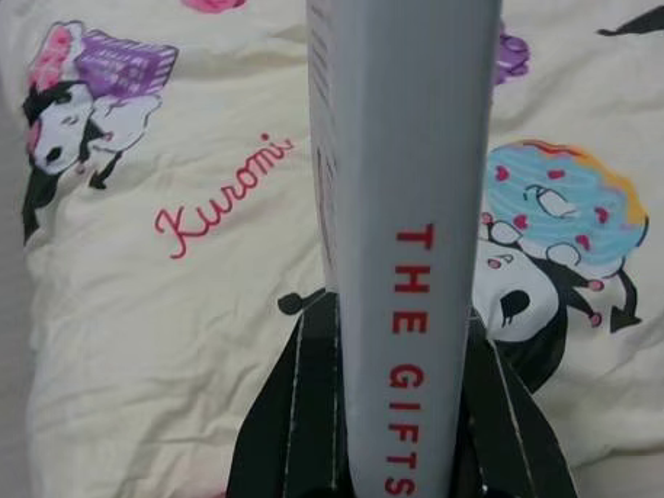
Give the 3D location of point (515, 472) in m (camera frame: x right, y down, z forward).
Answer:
(0.020, 0.024, 0.064)

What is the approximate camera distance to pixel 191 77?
581mm

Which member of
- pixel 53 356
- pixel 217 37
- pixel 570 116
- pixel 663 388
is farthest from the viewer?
pixel 217 37

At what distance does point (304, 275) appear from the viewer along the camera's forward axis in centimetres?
45.4

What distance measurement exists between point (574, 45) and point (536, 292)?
0.295m

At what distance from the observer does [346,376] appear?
0.065 m

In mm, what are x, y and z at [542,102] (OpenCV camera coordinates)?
(192, -133, 542)

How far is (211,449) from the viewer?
406 mm

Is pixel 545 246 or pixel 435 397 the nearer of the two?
pixel 435 397

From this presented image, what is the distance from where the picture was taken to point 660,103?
52.9cm

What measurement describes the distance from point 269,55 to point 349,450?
22.29 inches

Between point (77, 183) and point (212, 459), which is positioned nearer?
point (212, 459)

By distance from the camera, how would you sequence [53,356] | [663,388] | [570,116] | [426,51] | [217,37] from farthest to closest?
[217,37] → [570,116] → [53,356] → [663,388] → [426,51]

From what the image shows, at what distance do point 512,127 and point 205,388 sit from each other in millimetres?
336

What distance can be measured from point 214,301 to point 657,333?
1.024ft

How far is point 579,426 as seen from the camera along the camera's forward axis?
0.403 meters

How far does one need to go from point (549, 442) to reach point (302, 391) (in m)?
0.029

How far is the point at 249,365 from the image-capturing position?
0.422 m

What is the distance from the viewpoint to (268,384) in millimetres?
78

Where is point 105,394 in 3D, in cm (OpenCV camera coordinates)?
(-15.7, 10.1, 42.4)

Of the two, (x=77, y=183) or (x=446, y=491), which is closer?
(x=446, y=491)

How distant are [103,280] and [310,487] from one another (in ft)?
1.470

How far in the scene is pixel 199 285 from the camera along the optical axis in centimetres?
45.9
